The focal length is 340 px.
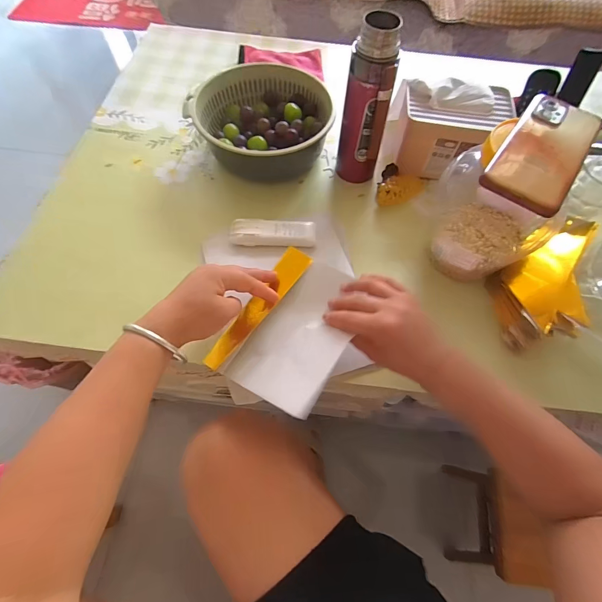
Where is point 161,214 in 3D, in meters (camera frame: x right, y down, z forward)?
(-0.230, -0.142, 0.575)

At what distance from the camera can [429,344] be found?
1.146ft

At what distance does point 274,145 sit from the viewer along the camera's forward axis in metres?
0.596

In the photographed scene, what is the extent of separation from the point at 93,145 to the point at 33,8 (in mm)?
2155

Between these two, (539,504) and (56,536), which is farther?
(539,504)

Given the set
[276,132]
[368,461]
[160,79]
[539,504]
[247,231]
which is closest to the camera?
[539,504]

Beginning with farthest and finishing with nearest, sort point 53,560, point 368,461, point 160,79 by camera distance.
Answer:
point 368,461 > point 160,79 > point 53,560

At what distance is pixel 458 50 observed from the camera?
43.89 inches

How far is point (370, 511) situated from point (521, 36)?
1.801 m

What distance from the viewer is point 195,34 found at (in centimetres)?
79.7

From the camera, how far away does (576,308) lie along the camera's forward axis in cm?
40.6

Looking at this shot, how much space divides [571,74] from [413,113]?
0.751 ft

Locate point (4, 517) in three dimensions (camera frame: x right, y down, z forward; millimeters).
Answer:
(-184, 136, 212)

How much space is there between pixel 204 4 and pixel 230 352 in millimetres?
1240

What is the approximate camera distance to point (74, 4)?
6.498 ft

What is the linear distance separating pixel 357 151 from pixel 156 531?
0.956 m

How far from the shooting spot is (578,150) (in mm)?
332

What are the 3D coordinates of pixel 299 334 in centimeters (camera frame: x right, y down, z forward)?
(-0.1, 4.1, 41.1)

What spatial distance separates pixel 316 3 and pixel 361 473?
1711 mm

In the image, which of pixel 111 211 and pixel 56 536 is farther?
pixel 111 211

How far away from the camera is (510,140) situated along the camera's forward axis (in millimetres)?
344

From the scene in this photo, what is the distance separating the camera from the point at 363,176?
57.5 centimetres
